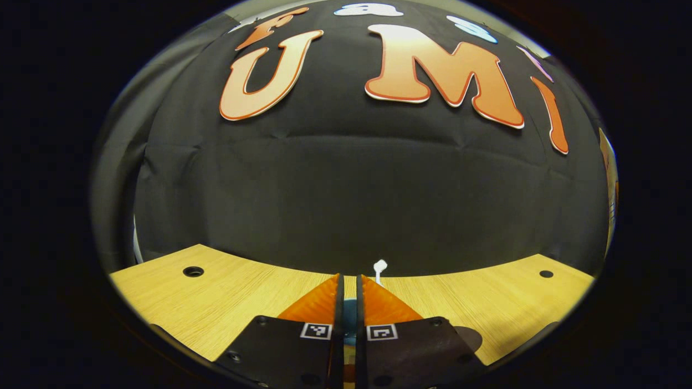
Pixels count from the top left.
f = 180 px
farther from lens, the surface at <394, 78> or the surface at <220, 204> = the surface at <220, 204>
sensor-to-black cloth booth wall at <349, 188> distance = 31.9 centimetres
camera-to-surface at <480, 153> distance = 27.4 centimetres
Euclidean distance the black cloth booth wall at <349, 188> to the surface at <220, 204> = 32.7 centimetres
